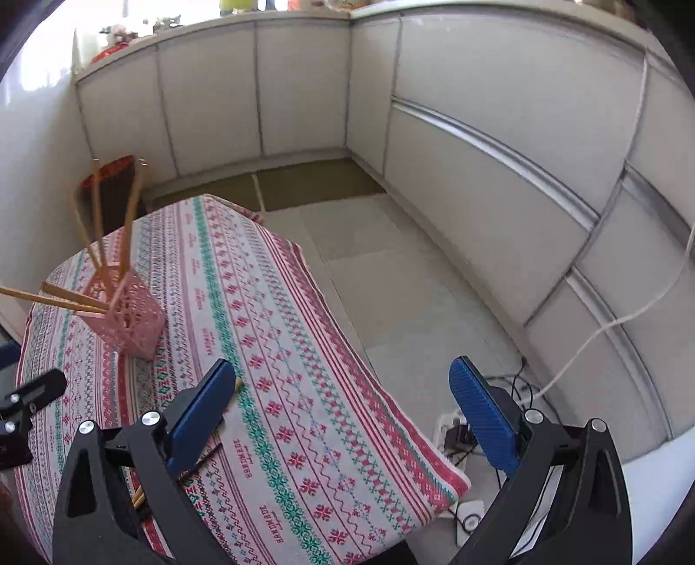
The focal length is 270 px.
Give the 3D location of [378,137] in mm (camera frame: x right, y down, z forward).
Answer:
(133, -552, 873)

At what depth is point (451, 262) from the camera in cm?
77.0

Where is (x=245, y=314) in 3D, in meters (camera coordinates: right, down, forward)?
(-0.118, 0.032, 0.309)

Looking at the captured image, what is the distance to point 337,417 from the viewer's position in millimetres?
233

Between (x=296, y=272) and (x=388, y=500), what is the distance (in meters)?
0.301

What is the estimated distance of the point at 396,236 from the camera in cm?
84.1

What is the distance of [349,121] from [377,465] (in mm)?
1248

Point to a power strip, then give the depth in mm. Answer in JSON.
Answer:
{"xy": [456, 430], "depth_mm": 378}

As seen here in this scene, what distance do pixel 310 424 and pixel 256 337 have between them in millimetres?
117

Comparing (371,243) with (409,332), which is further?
(371,243)

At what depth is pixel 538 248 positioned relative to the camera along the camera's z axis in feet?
1.363

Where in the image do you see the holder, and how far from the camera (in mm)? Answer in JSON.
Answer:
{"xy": [130, 317], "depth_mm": 219}

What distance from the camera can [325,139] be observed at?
3.665 feet

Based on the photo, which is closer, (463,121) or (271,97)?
(463,121)

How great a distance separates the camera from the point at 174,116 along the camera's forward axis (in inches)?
29.68

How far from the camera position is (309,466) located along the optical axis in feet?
0.656

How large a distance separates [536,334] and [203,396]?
60.7cm

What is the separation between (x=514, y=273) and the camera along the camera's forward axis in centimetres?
49.8

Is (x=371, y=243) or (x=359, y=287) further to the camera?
(x=371, y=243)

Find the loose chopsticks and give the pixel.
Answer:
(204,460)
